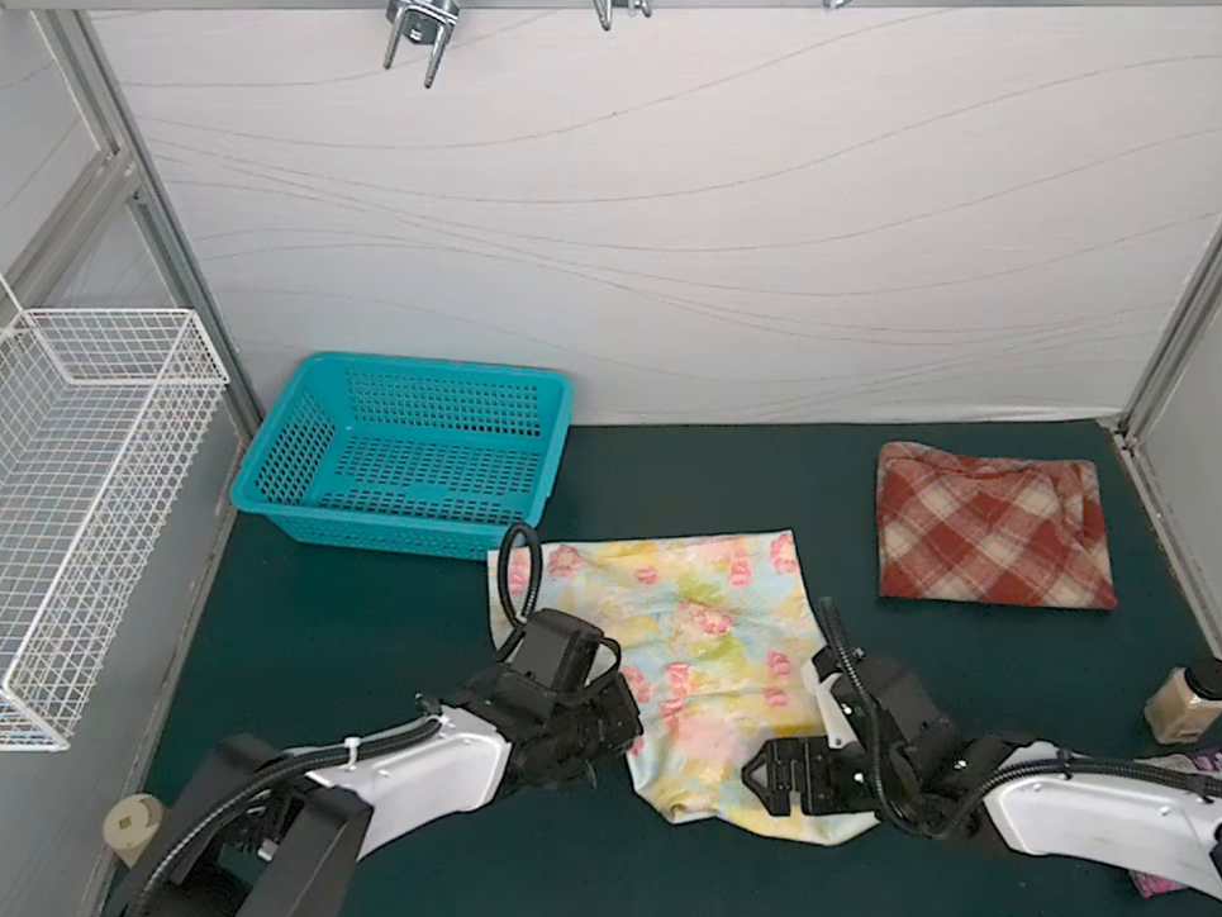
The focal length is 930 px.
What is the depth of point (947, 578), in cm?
104.7
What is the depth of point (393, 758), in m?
0.549
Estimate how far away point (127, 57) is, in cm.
89.1
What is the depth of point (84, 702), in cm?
62.5
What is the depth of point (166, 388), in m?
0.729
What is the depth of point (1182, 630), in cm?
106.2
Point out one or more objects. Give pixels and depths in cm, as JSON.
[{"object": "red plaid skirt", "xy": [988, 531], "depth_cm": 109.9}, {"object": "metal U-bolt hook", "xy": [423, 8], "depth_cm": 80.4}]
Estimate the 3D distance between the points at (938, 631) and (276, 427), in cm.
81.3
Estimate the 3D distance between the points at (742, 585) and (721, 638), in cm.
8.7
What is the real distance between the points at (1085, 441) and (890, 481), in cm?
32.4
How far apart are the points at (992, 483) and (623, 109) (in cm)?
61.1
